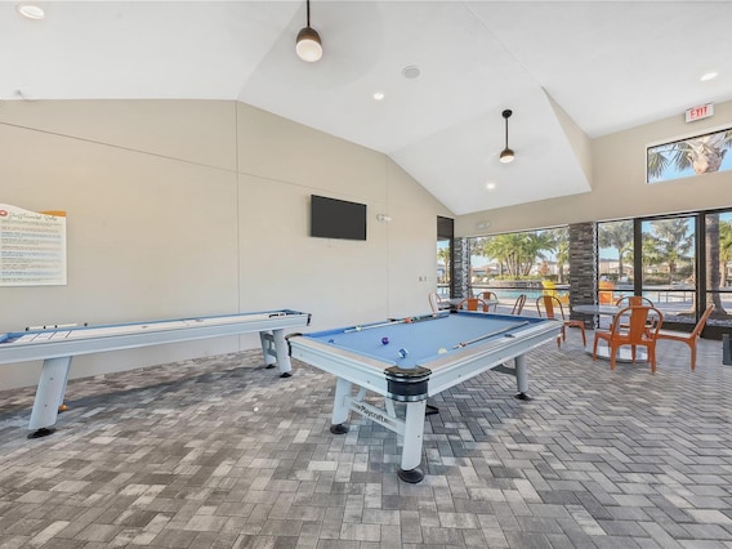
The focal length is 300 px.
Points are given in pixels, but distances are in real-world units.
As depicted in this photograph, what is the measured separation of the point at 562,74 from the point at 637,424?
4473mm

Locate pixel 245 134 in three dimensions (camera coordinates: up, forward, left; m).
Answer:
(2.15, 4.67, 1.86)

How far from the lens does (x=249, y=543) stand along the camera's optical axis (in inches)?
56.6

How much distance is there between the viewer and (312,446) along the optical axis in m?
2.25

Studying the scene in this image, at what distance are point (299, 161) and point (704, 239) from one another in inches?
282

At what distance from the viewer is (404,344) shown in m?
2.41

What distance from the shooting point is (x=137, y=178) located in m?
3.85

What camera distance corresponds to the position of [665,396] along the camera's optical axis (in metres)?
3.08

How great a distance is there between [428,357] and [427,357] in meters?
0.01

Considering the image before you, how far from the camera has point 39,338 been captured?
256 centimetres

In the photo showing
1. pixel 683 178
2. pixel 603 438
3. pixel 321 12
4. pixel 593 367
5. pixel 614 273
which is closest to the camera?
pixel 603 438

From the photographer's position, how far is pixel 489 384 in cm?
349

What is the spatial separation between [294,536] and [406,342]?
142 cm

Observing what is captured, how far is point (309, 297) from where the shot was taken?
18.0 feet

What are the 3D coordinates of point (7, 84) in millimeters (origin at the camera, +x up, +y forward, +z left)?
(1834, 2918, 3470)

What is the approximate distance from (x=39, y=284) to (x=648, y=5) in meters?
7.15

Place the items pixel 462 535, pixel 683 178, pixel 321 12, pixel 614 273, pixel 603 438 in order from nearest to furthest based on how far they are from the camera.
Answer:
pixel 462 535 → pixel 603 438 → pixel 321 12 → pixel 683 178 → pixel 614 273

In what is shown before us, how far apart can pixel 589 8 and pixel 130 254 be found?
5925 millimetres

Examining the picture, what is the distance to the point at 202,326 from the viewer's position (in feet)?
10.5

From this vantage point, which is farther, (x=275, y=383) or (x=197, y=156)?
(x=197, y=156)

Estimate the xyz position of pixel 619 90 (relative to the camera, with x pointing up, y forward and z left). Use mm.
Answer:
(2817, 4697, -3880)

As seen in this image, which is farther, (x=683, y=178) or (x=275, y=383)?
(x=683, y=178)

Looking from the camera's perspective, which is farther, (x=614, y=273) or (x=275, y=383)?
(x=614, y=273)
